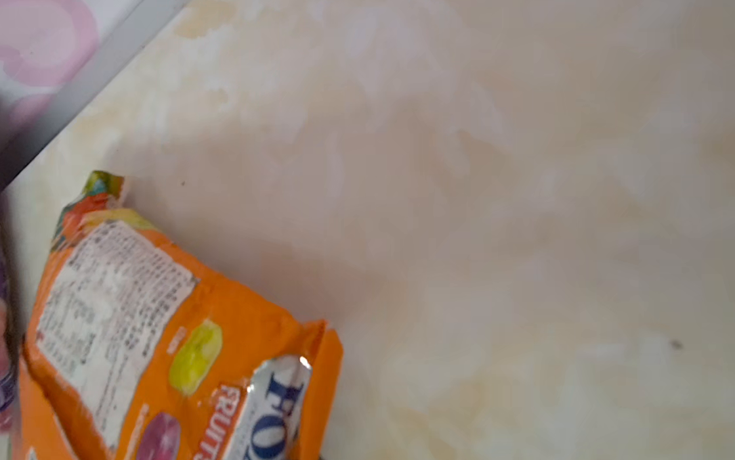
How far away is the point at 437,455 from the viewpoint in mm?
134

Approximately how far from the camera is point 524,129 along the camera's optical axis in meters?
0.128

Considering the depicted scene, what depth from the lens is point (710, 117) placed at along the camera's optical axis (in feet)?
0.378

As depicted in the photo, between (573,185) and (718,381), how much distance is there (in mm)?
51

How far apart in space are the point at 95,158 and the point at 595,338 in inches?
7.81

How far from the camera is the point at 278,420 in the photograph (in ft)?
0.316

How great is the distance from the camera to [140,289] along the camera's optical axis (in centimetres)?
12.2

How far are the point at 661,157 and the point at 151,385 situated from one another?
13.8cm

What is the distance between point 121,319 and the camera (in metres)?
0.120

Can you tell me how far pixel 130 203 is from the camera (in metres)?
0.176

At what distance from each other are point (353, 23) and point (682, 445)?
0.448 ft

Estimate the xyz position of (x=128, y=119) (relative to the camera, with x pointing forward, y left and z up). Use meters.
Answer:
(0.177, 0.104, 0.045)

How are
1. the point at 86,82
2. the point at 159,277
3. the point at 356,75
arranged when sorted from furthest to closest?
1. the point at 86,82
2. the point at 356,75
3. the point at 159,277

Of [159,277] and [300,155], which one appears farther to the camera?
[300,155]

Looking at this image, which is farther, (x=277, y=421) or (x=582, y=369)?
(x=582, y=369)

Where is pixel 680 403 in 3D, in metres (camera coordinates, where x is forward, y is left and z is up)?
(0.116, -0.072, -0.038)

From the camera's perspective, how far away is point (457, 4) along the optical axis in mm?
133

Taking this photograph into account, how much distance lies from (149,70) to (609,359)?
7.27 inches

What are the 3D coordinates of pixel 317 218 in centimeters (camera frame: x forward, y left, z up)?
(14.7, 1.8, 0.4)

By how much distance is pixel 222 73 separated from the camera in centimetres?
16.0

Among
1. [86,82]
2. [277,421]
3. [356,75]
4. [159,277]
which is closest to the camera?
[277,421]

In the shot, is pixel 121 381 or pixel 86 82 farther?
pixel 86 82

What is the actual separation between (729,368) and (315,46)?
0.135 m
